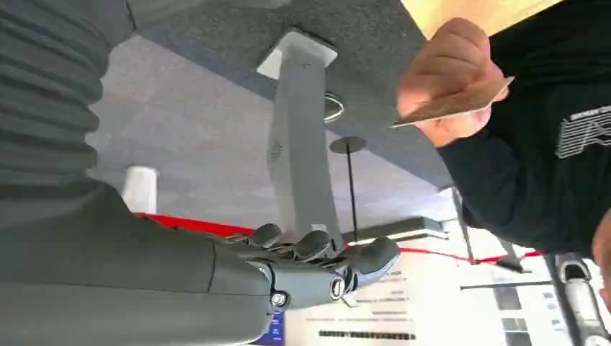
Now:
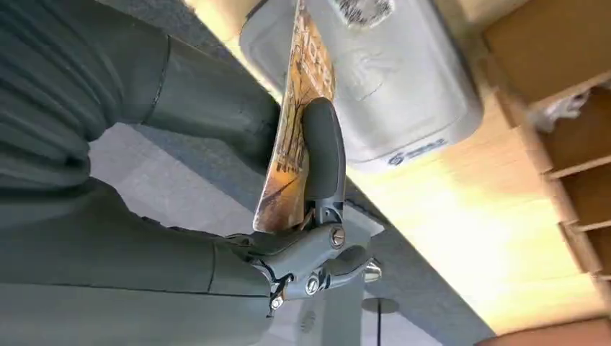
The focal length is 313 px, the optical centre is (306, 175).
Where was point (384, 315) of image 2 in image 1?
[353, 154]
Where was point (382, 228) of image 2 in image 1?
[334, 54]
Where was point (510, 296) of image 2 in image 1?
out of view
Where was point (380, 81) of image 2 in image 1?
out of view
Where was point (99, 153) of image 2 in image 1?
out of view
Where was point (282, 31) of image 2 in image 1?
out of view
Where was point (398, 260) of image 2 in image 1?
[357, 91]
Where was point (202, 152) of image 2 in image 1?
out of view
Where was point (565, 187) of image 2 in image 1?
out of view
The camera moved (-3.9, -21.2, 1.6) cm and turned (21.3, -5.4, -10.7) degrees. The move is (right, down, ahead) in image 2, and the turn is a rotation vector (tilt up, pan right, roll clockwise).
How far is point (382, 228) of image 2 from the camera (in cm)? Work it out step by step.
Match in image 1: (334, 54)
Lens distortion: small
Corrected for the turn = (334, 54) rotated by (-21.3, 5.4, 10.7) degrees = (372, 184)
Shift in y = 184 - 228 = -44 px
Pixels from centre = 184 - 175 = 9 px
Depth = (focal length * move down - pixels from centre * move ahead) / shift = (313 * (-21.2) - 9 * 1.6) / (-44) = (-6635.6 - 14.4) / (-44) = -6650 / (-44) = 151.1 cm
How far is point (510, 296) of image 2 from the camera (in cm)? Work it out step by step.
Match in image 1: out of view, so can't triangulate
Depth by eye: about 36.7 cm
